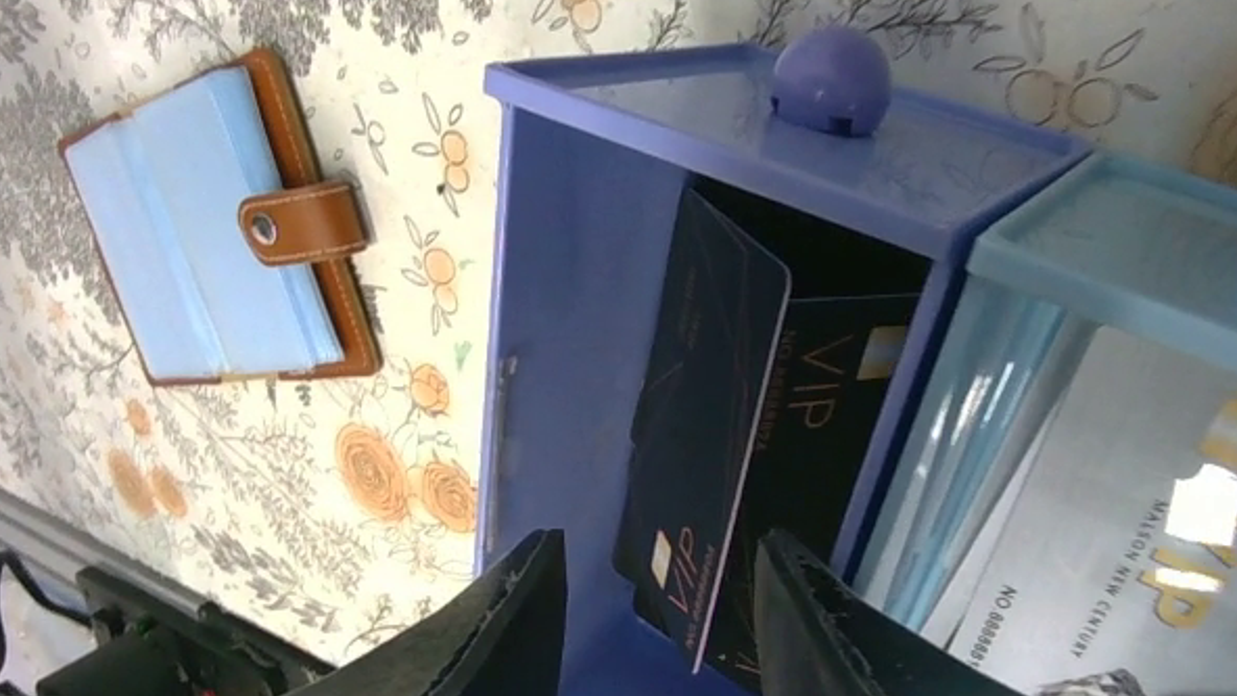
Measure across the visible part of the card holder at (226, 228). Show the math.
Real span ~ 9.7 cm
Edges: (173, 89), (286, 377)
Span in pixels = sqrt((286 - 173)**2 + (377 - 89)**2) = 309 px
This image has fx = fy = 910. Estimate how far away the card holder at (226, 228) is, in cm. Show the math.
Depth = focal length * real span / span in pixels = 910 * 9.7 / 309 = 28.6 cm
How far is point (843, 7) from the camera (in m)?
0.174
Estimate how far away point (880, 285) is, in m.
0.159
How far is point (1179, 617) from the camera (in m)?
0.162
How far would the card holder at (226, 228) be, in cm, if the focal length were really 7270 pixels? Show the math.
Depth = focal length * real span / span in pixels = 7270 * 9.7 / 309 = 228.2 cm
